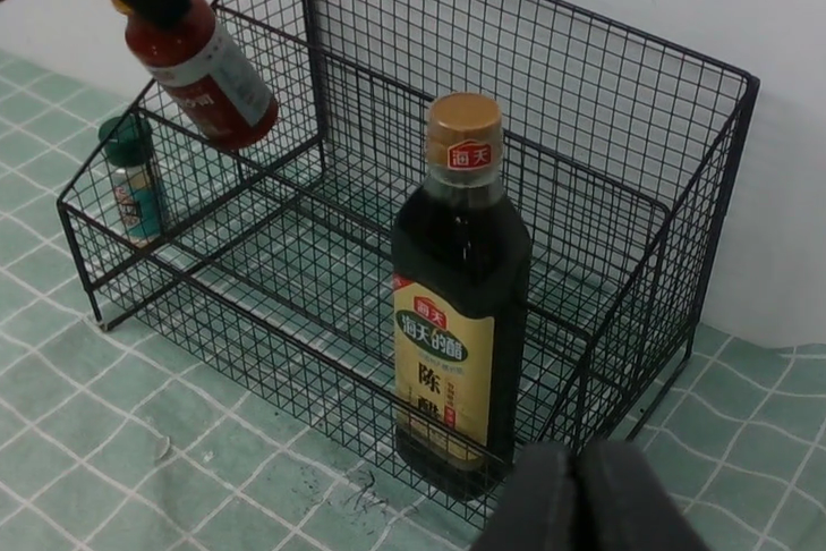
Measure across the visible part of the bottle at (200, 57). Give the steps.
Actual span ≈ 5.0 cm
Edges: (163, 90), (229, 34)
Apparent span = √((229 - 163)² + (90 - 34)²) = 87 px
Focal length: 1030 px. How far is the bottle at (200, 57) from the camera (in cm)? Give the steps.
Distance from the camera = focal length · actual span / apparent span = 1030 · 5.0 / 87 = 59.2 cm
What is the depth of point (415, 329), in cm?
54.0
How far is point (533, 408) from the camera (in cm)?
70.3
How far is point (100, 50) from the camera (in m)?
0.943
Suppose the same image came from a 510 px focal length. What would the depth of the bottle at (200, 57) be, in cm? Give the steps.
Distance from the camera = focal length · actual span / apparent span = 510 · 5.0 / 87 = 29.3 cm
